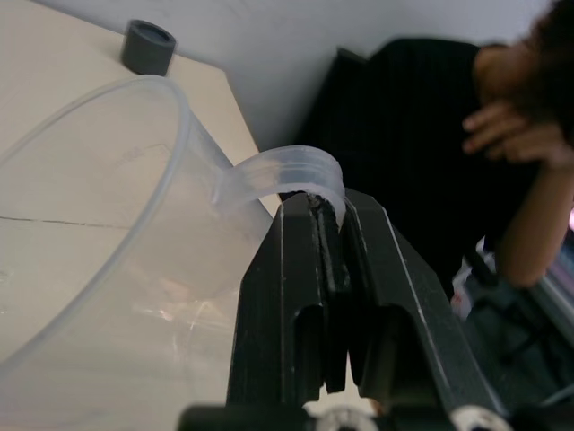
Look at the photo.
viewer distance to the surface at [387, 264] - 0.062 m
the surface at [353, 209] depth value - 0.073 m
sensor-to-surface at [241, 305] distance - 0.060 m
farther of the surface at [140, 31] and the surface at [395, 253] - the surface at [140, 31]
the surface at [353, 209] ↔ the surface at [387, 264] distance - 0.015 m
